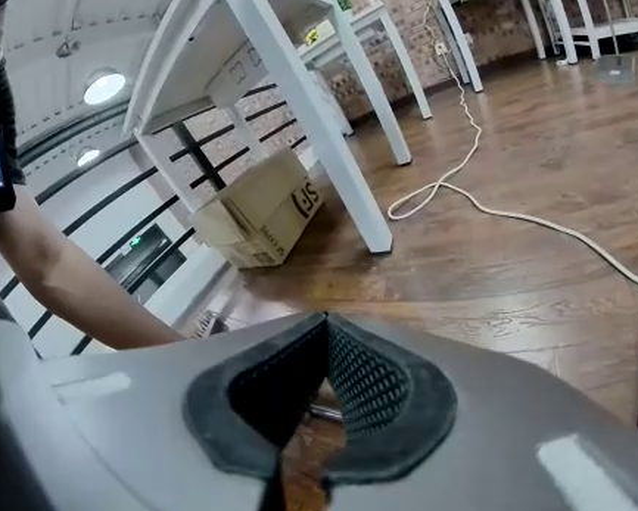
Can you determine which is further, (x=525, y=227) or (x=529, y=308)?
(x=525, y=227)

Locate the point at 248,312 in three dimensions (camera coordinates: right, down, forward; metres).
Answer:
(-0.211, 0.176, 0.667)

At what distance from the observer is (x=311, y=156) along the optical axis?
1.682 metres

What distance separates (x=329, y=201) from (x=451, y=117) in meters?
0.818

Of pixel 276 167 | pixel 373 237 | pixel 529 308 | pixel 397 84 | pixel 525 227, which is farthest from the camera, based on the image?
pixel 397 84

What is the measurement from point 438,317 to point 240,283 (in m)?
0.677

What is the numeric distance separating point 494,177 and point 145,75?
3.306 feet

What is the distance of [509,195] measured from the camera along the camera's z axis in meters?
0.412

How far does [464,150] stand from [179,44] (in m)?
0.929

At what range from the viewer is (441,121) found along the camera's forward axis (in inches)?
37.52

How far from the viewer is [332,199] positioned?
946 millimetres

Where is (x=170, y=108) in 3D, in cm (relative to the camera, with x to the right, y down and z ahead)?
(-63.2, -57.5, 70.0)

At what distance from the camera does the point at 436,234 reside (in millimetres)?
476

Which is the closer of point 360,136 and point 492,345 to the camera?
point 492,345

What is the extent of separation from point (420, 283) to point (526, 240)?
222 millimetres

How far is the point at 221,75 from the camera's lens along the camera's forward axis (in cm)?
69.5

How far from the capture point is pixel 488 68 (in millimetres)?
1109

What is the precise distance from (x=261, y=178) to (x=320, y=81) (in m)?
1.448

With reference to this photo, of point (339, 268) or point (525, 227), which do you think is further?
point (339, 268)

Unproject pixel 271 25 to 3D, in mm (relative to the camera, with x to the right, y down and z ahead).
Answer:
(-91, -393, 260)

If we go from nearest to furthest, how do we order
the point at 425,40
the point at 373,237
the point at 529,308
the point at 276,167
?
the point at 529,308 → the point at 373,237 → the point at 276,167 → the point at 425,40

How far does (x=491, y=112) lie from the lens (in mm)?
716

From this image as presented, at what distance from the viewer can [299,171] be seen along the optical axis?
86.9 cm
